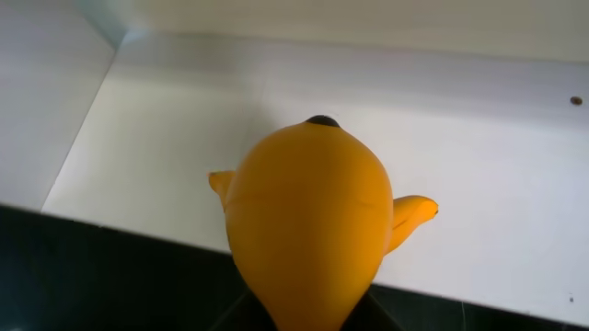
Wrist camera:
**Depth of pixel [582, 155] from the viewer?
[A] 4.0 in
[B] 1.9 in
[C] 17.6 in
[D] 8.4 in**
D

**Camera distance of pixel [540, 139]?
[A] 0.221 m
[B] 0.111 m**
A

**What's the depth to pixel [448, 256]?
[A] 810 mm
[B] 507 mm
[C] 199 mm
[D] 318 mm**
C

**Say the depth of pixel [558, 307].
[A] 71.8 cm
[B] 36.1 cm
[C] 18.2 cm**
C

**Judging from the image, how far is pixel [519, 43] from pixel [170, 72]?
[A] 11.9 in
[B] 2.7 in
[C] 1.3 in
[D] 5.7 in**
A

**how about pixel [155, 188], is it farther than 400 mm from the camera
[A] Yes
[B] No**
B

